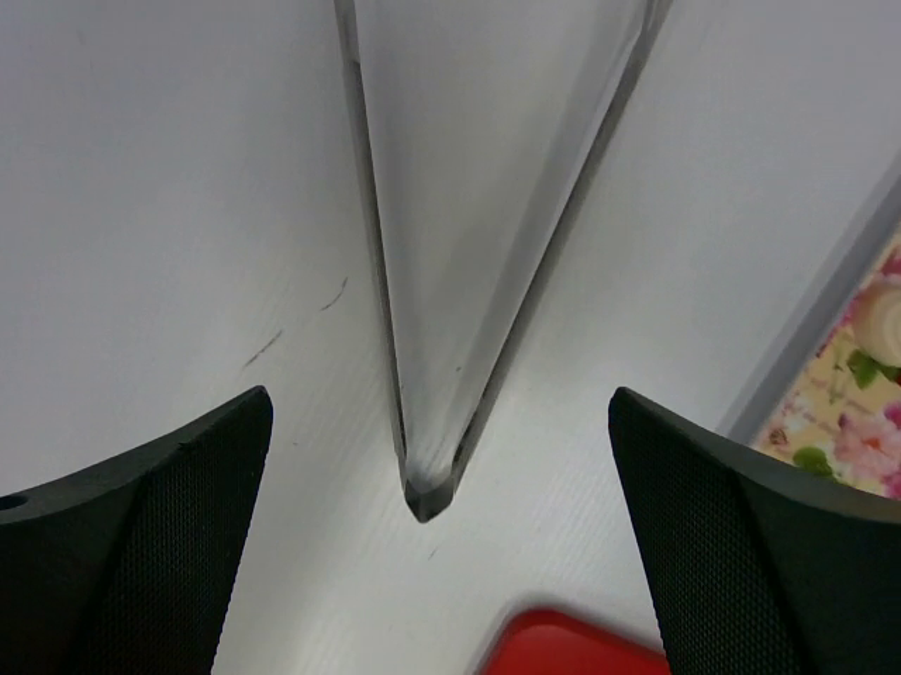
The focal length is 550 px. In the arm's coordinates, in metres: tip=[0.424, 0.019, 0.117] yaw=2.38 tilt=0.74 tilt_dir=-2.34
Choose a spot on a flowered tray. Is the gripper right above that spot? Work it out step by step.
Flowered tray: at (834, 428)
Going straight down, the gripper lands at: (439, 349)
Gap right in the image ≈ 0.181 m
Gap up in the image ≈ -0.036 m
Image right, in the arm's axes = (cos(yaw), sin(yaw)) = (cos(2.38), sin(2.38)) = (-0.724, 0.690)
Image up, in the arm's axes = (-sin(yaw), cos(yaw)) = (-0.690, -0.724)
Move = gap right × image right + gap up × image up = 0.181 × (-0.724, 0.690) + (-0.036) × (-0.690, -0.724) = (-0.106, 0.151) m
New position = tip + move = (0.424, 0.019) + (-0.106, 0.151) = (0.318, 0.170) m
Distance to move = √((-0.106)² + 0.151²) = 0.184 m
Lined up (within 0.02 m)? 0.184 ≥ 0.02, so no
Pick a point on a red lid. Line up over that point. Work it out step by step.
Red lid: at (542, 643)
Going straight down, the gripper lands at: (439, 349)
Gap right in the image ≈ 0.052 m
Gap up in the image ≈ -0.150 m
Image right, in the arm's axes = (cos(yaw), sin(yaw)) = (cos(2.38), sin(2.38)) = (-0.724, 0.690)
Image up, in the arm's axes = (-sin(yaw), cos(yaw)) = (-0.690, -0.724)
Move = gap right × image right + gap up × image up = 0.052 × (-0.724, 0.690) + (-0.150) × (-0.690, -0.724) = (0.066, 0.144) m
New position = tip + move = (0.424, 0.019) + (0.066, 0.144) = (0.490, 0.163) m
Distance to move = √(0.066² + 0.144²) = 0.158 m
Lined up before moving (within 0.02 m)? 0.158 ≥ 0.02, so no
